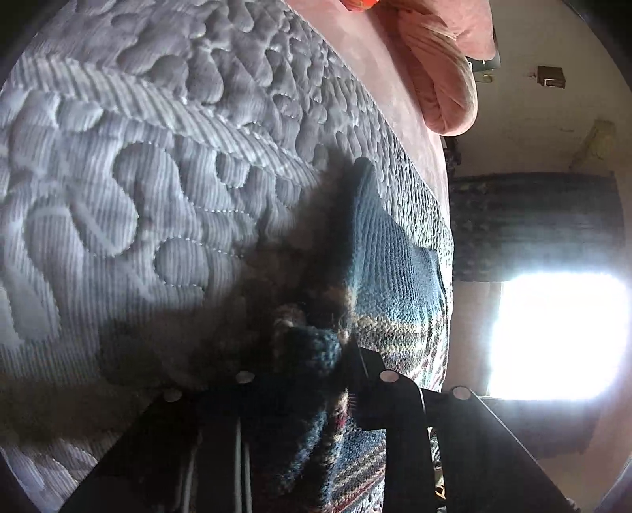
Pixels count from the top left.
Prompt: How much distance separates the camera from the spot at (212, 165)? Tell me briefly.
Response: 104 millimetres.

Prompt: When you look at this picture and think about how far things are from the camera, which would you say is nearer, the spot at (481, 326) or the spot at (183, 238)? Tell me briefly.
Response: I'd say the spot at (183, 238).

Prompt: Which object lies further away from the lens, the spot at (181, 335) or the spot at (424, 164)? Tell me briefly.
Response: The spot at (424, 164) is the more distant one.

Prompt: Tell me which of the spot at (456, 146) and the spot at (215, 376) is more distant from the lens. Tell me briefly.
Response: My answer is the spot at (456, 146).

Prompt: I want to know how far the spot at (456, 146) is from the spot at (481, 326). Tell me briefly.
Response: Around 1867 millimetres, point to point.

